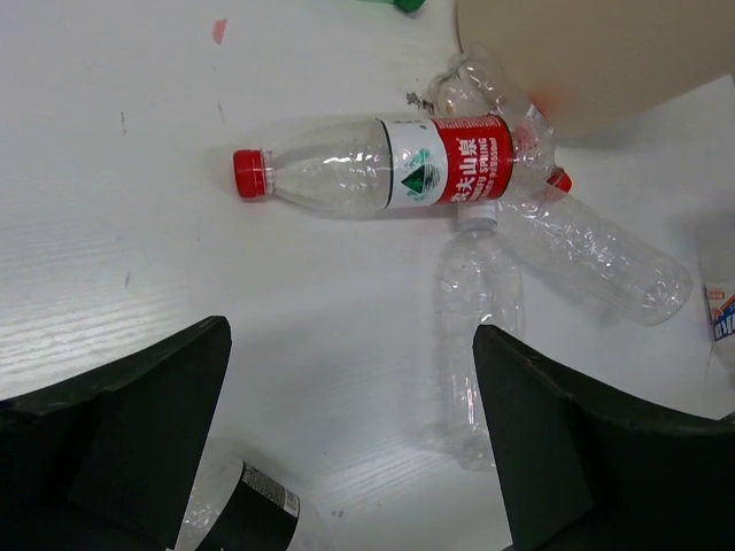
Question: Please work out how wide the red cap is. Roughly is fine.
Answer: 0.02 metres

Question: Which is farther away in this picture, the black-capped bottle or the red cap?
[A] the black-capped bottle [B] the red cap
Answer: B

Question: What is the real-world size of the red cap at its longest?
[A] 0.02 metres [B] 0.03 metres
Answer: B

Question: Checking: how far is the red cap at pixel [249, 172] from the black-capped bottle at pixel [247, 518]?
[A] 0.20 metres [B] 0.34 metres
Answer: A

